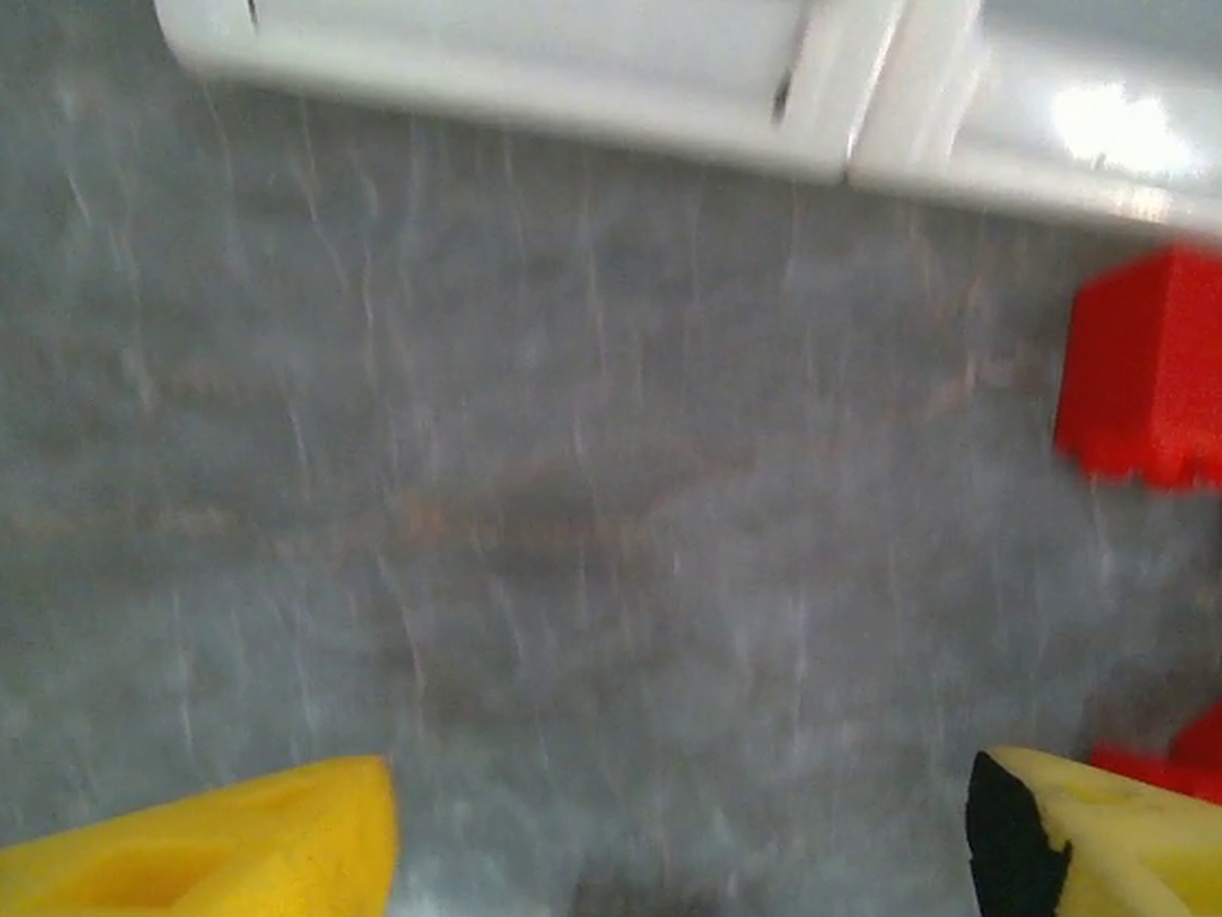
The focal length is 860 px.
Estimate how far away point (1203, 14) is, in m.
0.201
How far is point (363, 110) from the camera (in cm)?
17.5
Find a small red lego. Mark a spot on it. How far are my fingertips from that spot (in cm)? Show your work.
Where the fingertips would meet: at (672, 795), depth ~ 9.4 cm
Small red lego: at (1188, 339), depth ~ 16.3 cm
Forward = object depth - fingertip depth = 16.3 - 9.4 = 6.9 cm
Right of the fingertips ~ 10.0 cm
Down from the fingertips ~ -6.1 cm
Distance = sqrt(forward**2 + right**2 + down**2) = sqrt(6.9**2 + 10.0**2 + (-6.1)**2) = 13.6 cm
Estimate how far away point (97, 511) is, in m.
0.163
